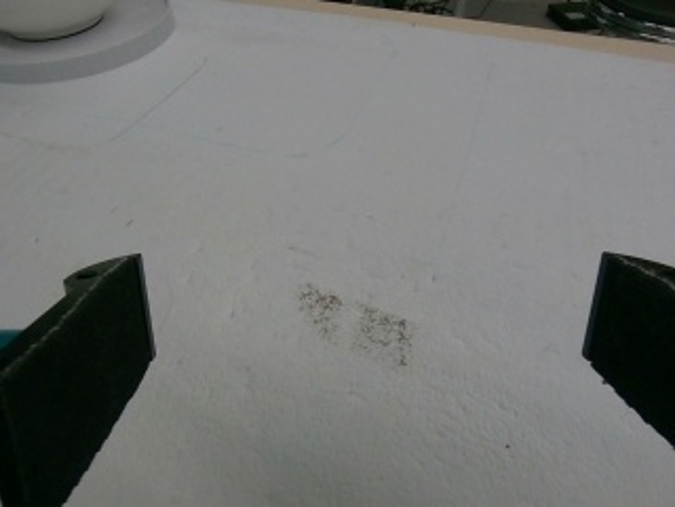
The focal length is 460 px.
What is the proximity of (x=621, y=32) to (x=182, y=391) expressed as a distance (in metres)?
1.109

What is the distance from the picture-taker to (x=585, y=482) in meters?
0.149

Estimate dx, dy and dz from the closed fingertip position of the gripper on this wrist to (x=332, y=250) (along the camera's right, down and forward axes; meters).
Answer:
(-0.007, -0.008, 0.102)

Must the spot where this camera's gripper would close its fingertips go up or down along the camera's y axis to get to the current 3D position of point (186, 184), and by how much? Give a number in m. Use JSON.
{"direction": "up", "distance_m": 0.044}

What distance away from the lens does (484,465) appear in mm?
152

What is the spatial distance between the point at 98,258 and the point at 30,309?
0.115 feet

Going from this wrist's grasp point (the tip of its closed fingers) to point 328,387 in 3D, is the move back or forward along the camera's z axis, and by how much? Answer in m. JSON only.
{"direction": "forward", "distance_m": 0.056}

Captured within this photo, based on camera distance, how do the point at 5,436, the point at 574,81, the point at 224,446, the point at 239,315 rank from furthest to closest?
the point at 574,81 > the point at 239,315 > the point at 224,446 > the point at 5,436

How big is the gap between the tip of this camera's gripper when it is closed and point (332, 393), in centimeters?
7.1

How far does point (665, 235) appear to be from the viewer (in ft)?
0.734

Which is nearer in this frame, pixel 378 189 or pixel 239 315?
pixel 239 315

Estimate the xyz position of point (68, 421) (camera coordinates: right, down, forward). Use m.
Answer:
(-0.039, 0.024, 0.064)

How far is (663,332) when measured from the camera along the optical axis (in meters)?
0.080

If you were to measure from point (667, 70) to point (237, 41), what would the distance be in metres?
0.320

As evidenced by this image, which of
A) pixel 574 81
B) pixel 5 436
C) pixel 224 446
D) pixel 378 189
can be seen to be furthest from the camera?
pixel 574 81

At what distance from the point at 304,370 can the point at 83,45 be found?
12.13 inches

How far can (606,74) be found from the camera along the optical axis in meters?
0.327

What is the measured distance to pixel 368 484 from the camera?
147 millimetres

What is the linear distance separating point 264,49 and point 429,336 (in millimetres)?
274

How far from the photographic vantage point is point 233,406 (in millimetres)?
163

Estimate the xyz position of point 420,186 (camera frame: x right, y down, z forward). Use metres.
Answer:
(0.044, -0.035, 0.245)

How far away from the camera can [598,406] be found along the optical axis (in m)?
0.166

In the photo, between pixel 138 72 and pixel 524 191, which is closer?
pixel 524 191

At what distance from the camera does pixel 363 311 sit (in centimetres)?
19.2

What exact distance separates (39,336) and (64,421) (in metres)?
0.013

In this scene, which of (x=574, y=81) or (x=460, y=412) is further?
(x=574, y=81)

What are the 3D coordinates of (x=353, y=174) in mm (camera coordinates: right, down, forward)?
(8, -43, 252)
